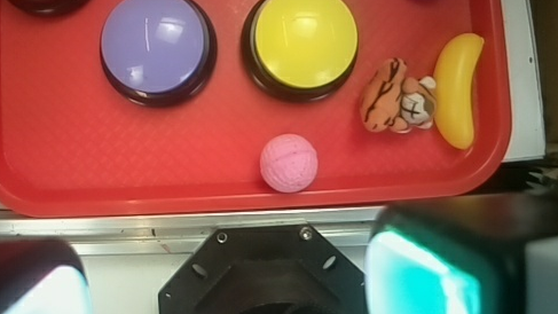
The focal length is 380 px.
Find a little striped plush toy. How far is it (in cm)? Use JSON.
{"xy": [393, 96], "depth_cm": 26.3}
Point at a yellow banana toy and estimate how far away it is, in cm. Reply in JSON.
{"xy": [458, 89], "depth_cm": 27.1}
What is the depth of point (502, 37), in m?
0.280
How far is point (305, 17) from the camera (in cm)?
25.6
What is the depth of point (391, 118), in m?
0.264
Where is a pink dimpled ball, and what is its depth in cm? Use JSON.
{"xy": [288, 162], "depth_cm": 25.6}
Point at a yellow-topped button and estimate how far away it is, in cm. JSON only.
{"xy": [299, 40], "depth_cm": 25.6}
